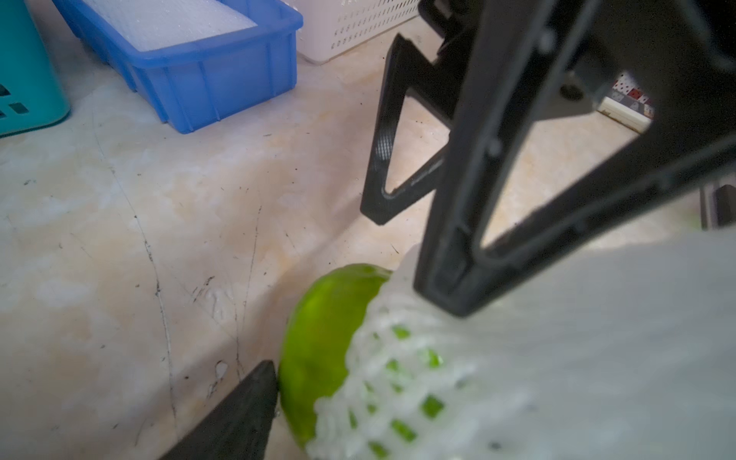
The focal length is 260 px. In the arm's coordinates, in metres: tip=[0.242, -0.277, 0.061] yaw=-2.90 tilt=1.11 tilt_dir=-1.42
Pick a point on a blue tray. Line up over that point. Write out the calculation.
Blue tray: at (205, 79)
Where the gripper would land: (355, 391)
Gap right in the picture ~ -0.123 m
Gap up in the picture ~ 0.179 m
Picture right, in the arm's axes = (cos(yaw), sin(yaw)) = (cos(-2.90), sin(-2.90)) = (-0.971, -0.239)
Picture up, in the arm's axes = (-sin(yaw), cos(yaw)) = (0.239, -0.971)
Move = gap right * picture right + gap up * picture up = -0.123 * (-0.971, -0.239) + 0.179 * (0.239, -0.971) = (0.162, -0.144) m
New position = tip + move = (0.242, -0.277) + (0.162, -0.144) = (0.404, -0.421) m
Length of the move = sqrt(0.162**2 + (-0.144)**2) = 0.217 m
Lined up already (within 0.02 m)? 0.217 >= 0.02, so no
